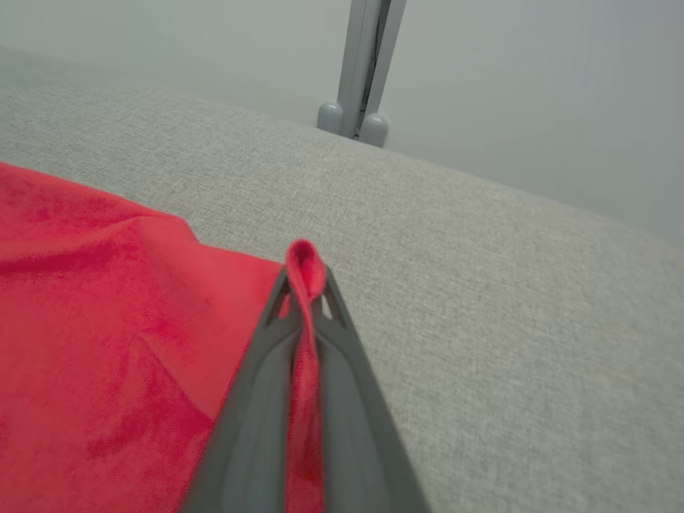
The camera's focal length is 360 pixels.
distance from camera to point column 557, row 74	16.9 inches
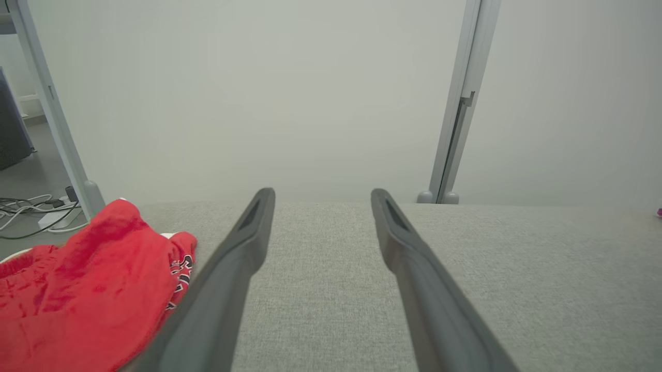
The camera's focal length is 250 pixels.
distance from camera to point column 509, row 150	25.3 inches
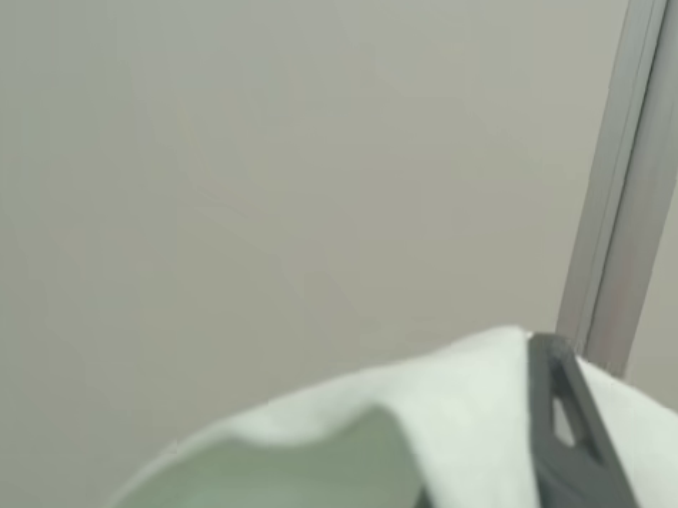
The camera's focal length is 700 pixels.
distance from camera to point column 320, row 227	19.4 inches
